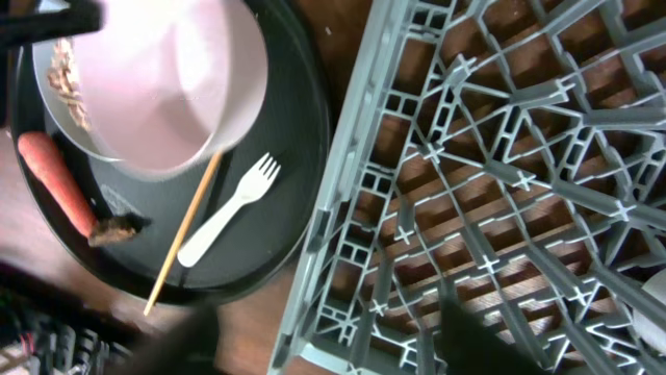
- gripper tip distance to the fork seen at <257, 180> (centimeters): 24.2
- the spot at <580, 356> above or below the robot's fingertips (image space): below
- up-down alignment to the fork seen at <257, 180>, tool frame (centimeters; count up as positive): -5.8
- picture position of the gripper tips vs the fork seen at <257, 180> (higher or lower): lower
